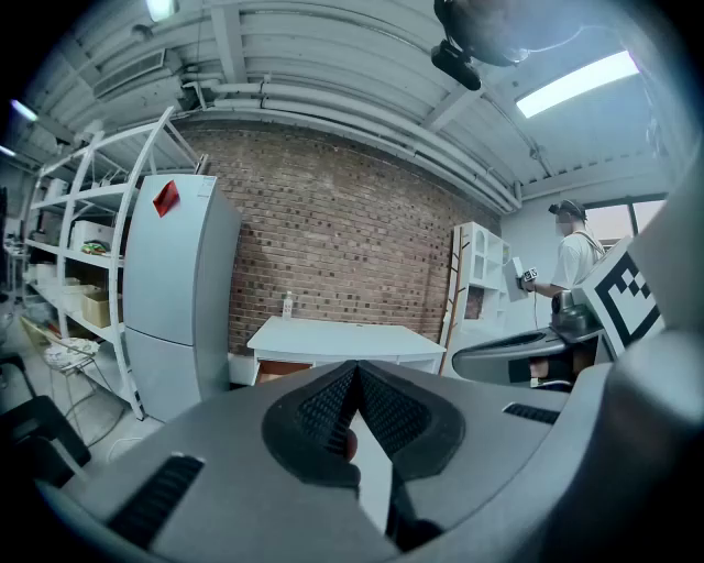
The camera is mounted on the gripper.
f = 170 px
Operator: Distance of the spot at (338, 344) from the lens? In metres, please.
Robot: about 0.906 m
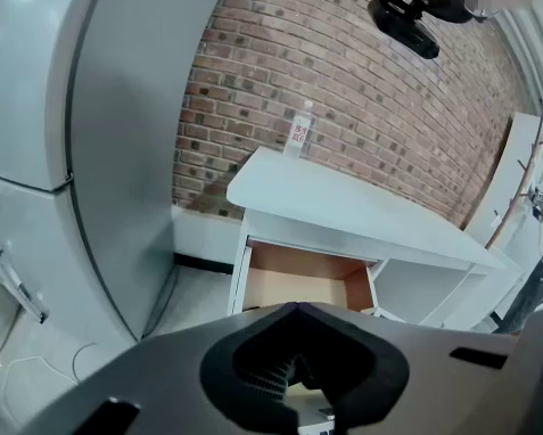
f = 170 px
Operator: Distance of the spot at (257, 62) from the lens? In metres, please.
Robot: about 0.542 m
